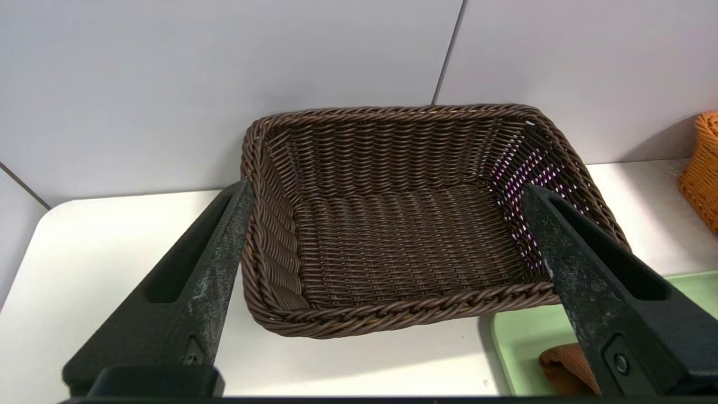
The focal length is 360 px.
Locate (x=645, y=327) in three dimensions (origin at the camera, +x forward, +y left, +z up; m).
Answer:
(0.068, -0.055, -0.023)

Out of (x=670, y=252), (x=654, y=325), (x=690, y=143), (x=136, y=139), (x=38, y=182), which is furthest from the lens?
(x=690, y=143)

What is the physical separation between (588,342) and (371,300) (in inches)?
10.03

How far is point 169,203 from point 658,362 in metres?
0.41

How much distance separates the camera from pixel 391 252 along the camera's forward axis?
1.183 ft

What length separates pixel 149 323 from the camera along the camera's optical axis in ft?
0.22

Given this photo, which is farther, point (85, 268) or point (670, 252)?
point (670, 252)

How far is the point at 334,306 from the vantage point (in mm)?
322

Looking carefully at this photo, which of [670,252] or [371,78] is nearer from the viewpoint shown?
[371,78]

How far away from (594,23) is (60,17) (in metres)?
0.40

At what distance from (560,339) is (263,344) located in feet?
0.88

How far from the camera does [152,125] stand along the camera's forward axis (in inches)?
12.61

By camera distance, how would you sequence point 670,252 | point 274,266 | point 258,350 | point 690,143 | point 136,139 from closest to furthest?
point 274,266
point 258,350
point 136,139
point 670,252
point 690,143

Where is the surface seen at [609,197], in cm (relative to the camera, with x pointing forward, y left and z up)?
(44.5, -31.2, 0.9)

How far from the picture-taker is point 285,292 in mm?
280

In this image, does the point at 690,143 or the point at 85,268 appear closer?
the point at 85,268

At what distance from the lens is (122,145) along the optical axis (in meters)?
0.33

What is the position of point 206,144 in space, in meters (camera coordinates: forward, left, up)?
(0.347, 0.147, 0.058)

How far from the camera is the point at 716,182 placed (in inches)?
15.92

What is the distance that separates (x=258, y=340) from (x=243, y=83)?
0.719 ft

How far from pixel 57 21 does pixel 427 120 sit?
0.952ft

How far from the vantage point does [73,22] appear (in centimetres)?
24.2

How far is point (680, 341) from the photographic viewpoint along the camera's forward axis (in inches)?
2.54
